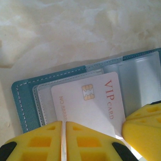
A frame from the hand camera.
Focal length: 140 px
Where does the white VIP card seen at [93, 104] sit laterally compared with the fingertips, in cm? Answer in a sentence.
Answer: To line the gripper up with the white VIP card seen at [93, 104], it needs to move 2.2 cm to the right.
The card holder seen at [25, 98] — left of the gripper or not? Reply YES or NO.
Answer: YES
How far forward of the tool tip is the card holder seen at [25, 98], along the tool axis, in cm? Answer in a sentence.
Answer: For the fingertips to be even with the card holder seen at [25, 98], the arm must advance 1.1 cm.
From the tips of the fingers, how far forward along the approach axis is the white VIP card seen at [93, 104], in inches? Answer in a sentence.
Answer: Along the tool axis, the white VIP card seen at [93, 104] sits beyond the tool tip by 0.6 in.
